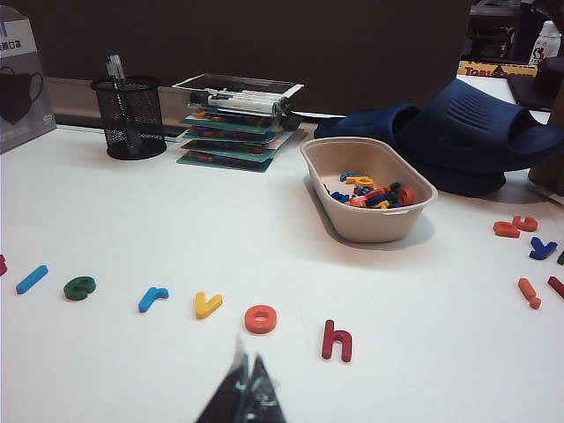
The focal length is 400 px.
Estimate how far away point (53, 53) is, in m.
0.745
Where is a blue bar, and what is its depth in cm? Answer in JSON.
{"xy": [33, 279], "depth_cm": 33.8}
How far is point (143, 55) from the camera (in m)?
0.711
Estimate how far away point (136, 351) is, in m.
0.280
